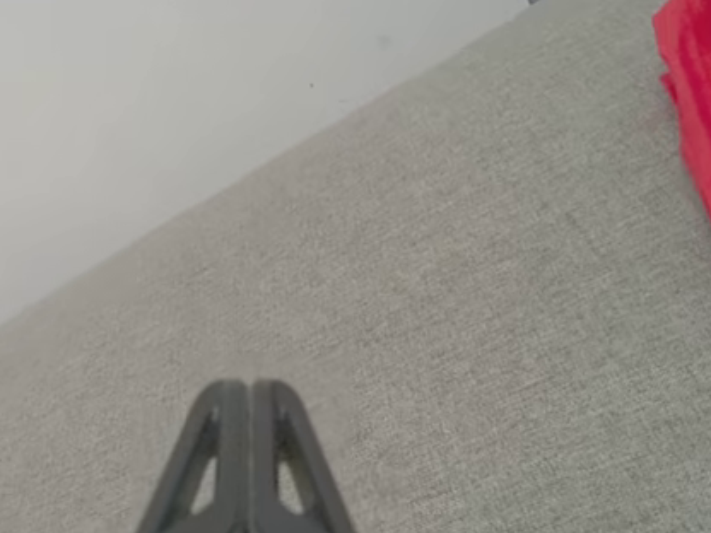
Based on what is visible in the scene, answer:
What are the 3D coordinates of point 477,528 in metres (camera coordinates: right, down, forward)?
(0.030, 0.067, 0.220)

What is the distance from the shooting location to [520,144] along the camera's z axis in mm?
326

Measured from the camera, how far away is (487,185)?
31.5 cm

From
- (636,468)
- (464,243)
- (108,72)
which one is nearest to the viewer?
(636,468)

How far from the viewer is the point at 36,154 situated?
25.10 inches

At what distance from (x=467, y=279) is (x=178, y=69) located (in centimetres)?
40.9

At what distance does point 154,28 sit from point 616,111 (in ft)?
1.30

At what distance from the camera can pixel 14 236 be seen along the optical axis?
671 millimetres

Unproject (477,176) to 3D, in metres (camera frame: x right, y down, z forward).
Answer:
(0.045, -0.033, 0.324)

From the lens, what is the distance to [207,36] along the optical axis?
0.61m

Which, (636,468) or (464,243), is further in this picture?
(464,243)

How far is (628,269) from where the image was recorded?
0.26m

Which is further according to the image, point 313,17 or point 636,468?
point 313,17

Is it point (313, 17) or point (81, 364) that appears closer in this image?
point (81, 364)

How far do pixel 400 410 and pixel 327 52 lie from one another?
432mm

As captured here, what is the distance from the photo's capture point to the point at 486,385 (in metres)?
0.25

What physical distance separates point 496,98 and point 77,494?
23.1 centimetres

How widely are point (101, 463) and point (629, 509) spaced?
0.19 meters

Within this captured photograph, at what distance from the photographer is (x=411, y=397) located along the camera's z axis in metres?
0.26

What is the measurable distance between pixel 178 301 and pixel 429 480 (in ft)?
0.56

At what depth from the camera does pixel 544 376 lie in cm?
24.2

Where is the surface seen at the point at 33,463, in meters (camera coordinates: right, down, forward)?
(-0.131, 0.081, 0.330)

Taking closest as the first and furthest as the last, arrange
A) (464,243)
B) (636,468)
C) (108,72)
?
(636,468) → (464,243) → (108,72)
